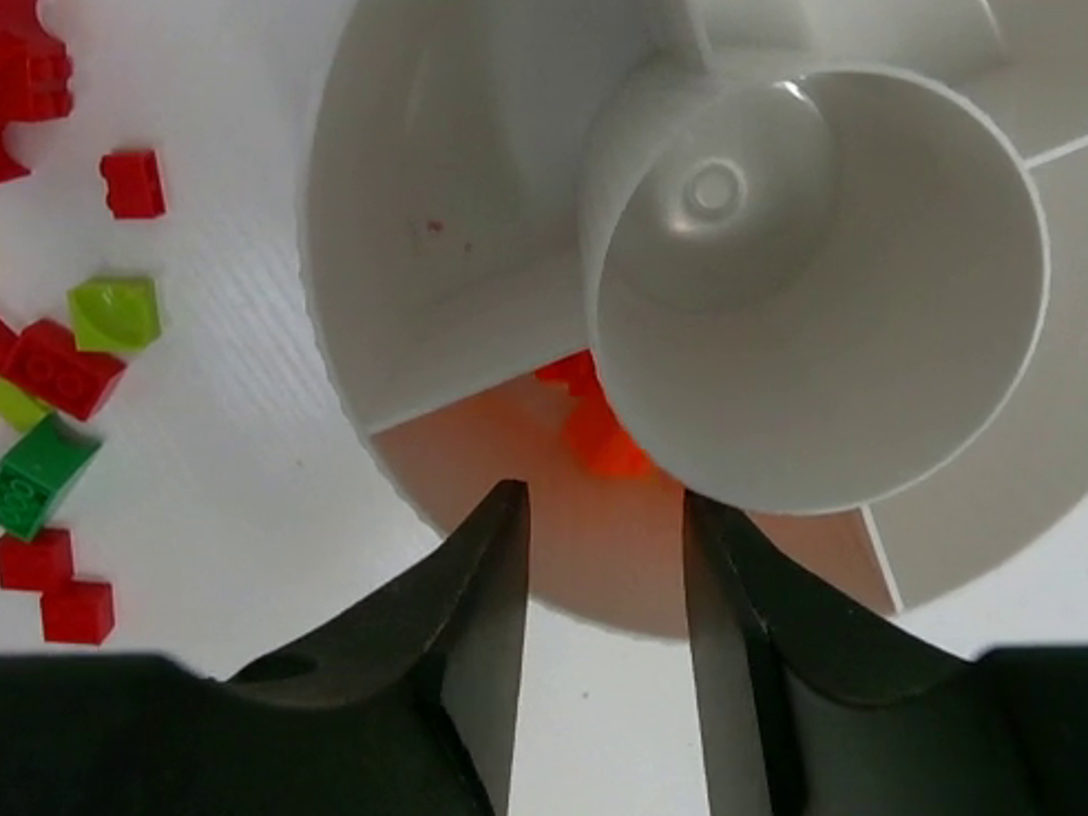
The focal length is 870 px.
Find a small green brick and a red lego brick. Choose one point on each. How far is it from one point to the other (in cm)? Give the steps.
Small green brick: pixel (111, 310), depth ≈ 21.8 cm
Red lego brick: pixel (71, 381), depth ≈ 22.3 cm
Offset across the image ≈ 2.2 cm
Depth offset = 22.3 - 21.8 = 0.5 cm
Total distance = √(offset across the image² + depth offset²) = √(2.2² + 0.5²) = 2.3 cm
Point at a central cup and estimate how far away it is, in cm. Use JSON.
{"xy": [814, 248], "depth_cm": 20.4}
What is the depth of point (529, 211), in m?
0.210
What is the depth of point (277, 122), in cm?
21.1
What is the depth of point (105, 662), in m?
0.035
